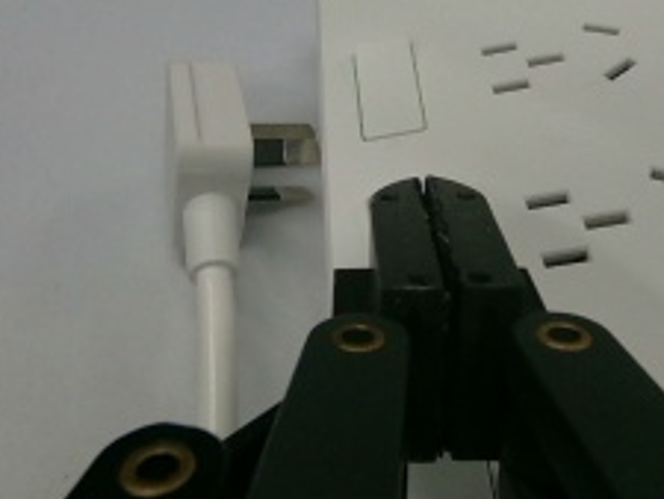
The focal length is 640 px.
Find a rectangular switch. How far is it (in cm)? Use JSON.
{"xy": [385, 87], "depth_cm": 14.5}
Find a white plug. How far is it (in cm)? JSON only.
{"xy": [205, 152], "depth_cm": 13.2}
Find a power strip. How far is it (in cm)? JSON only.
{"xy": [571, 119], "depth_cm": 13.0}
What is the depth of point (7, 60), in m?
0.223
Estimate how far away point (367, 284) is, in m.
0.085
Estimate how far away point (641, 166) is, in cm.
12.0
